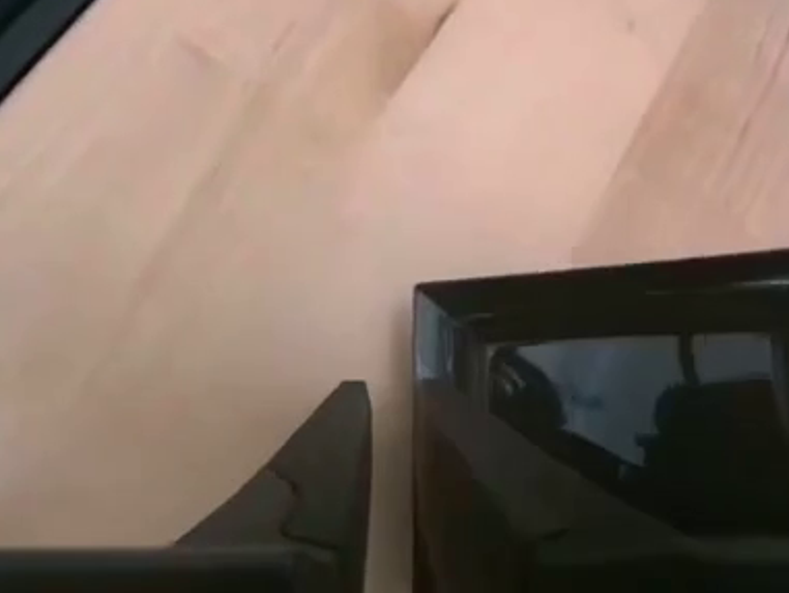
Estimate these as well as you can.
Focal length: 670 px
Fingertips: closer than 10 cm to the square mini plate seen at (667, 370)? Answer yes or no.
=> yes
